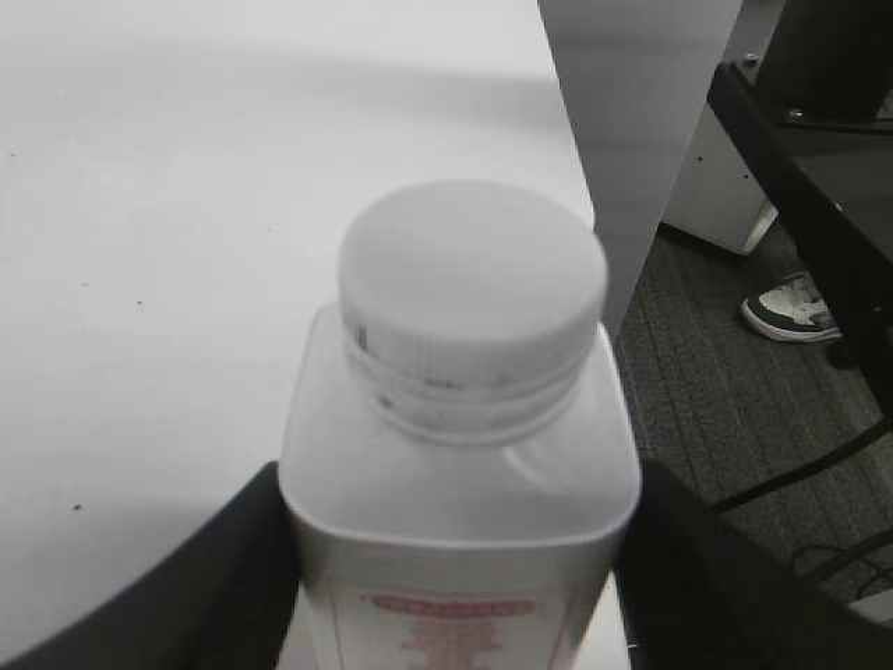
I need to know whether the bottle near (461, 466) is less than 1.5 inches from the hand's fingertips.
yes

